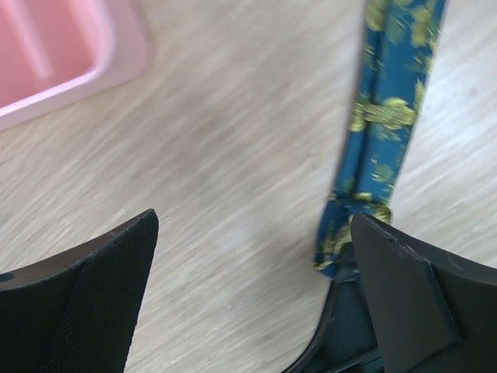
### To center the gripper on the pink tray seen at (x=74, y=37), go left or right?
left

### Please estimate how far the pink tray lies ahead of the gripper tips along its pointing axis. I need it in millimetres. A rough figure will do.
192 mm

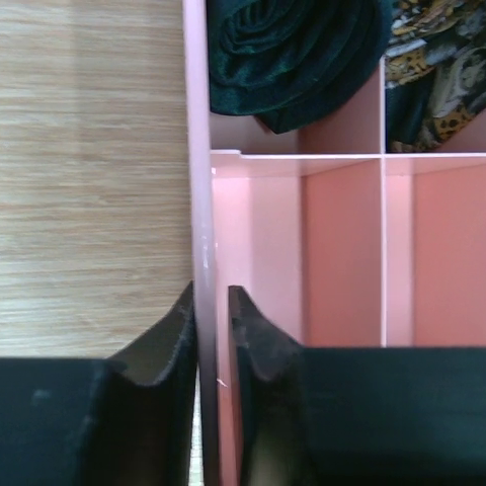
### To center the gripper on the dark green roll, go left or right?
right

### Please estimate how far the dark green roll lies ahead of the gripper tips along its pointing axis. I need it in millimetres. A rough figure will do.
65 mm

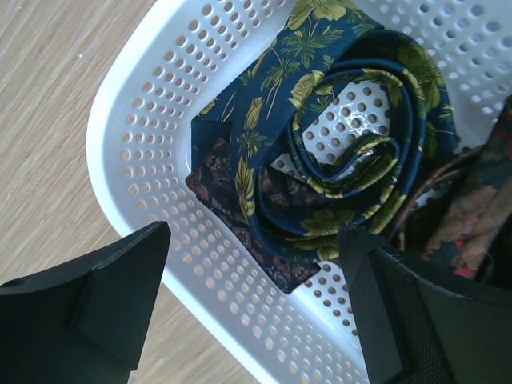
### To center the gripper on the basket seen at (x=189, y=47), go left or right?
left

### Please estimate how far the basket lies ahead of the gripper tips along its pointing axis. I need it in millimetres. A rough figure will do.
113 mm

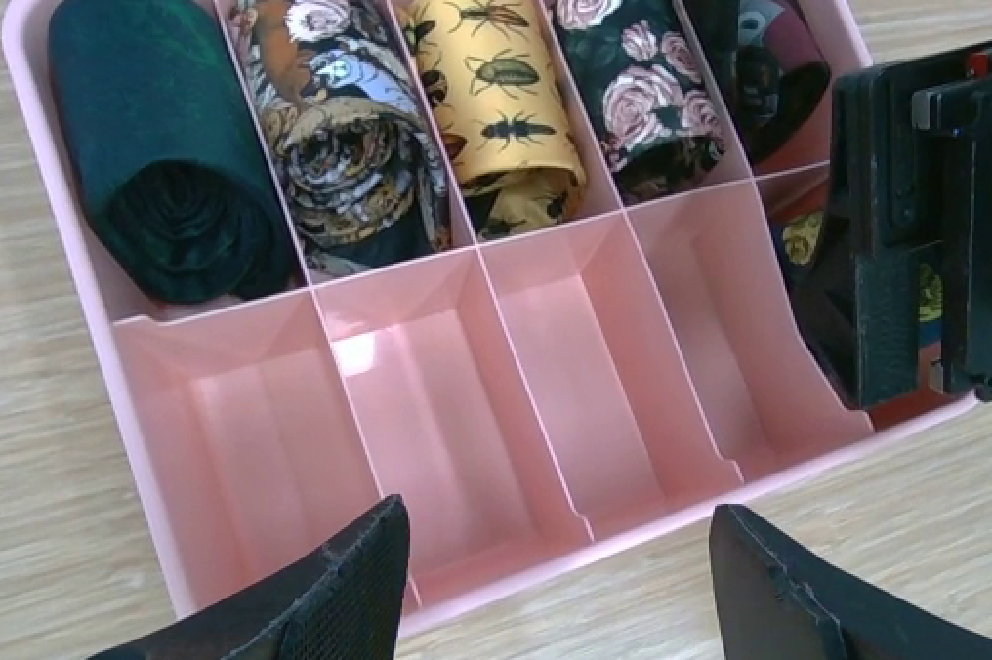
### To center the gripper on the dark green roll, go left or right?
left

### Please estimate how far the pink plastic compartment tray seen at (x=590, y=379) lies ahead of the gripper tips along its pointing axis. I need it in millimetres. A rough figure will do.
156 mm

